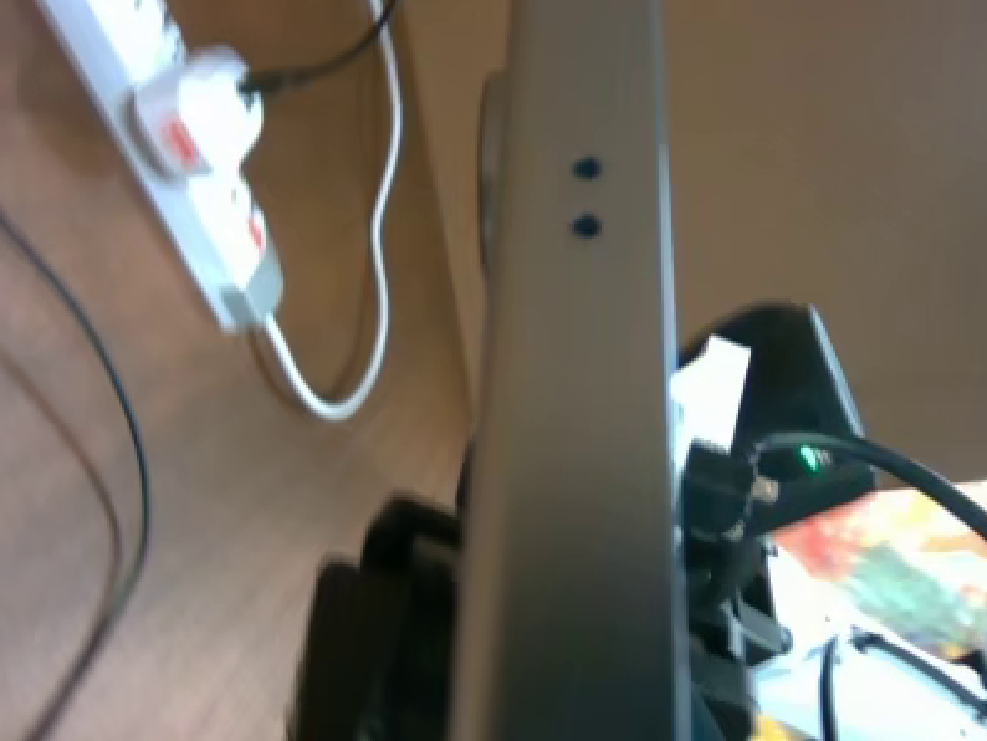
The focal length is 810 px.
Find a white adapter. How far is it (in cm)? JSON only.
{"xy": [180, 118], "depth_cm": 36.7}
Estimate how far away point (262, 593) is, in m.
0.496
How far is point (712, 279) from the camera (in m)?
0.917
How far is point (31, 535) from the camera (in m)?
0.327
